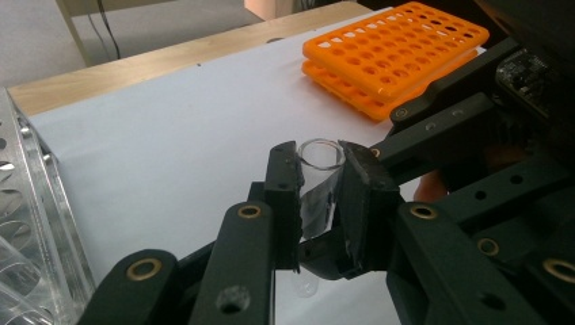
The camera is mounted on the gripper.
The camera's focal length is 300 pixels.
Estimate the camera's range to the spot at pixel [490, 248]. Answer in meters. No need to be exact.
The depth is 0.08 m.
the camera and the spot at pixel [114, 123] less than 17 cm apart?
no
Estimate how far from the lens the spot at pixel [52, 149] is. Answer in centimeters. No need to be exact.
Maybe 26 cm.
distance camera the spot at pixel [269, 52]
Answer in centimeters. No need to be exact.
Somewhere near 40 cm.
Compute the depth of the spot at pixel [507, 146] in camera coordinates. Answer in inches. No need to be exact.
It's 4 in away.
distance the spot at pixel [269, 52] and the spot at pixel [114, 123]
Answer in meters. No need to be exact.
It comes to 0.22 m.
